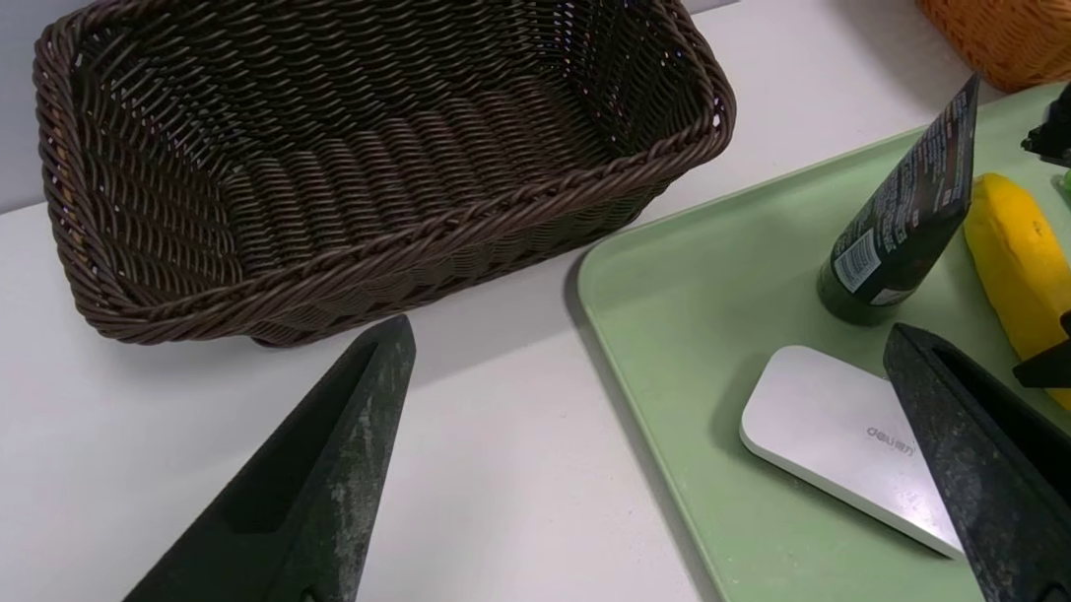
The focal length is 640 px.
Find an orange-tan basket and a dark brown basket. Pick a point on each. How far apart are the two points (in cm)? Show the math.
Orange-tan basket: at (1042, 34), depth ~ 37.4 cm
Dark brown basket: at (382, 267), depth ~ 26.0 cm
Offset in the image plane ~ 38.6 cm
Depth offset = 37.4 - 26.0 = 11.4 cm
Straight-line distance = sqrt(offset in the image plane**2 + depth offset**2) = sqrt(38.6**2 + 11.4**2) = 40.2 cm
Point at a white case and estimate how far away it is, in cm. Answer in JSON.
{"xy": [846, 437], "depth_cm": 29.7}
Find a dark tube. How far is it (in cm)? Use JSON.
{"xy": [905, 212], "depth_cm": 27.9}
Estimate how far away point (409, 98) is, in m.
0.40
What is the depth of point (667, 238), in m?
0.38
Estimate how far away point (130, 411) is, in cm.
33.6
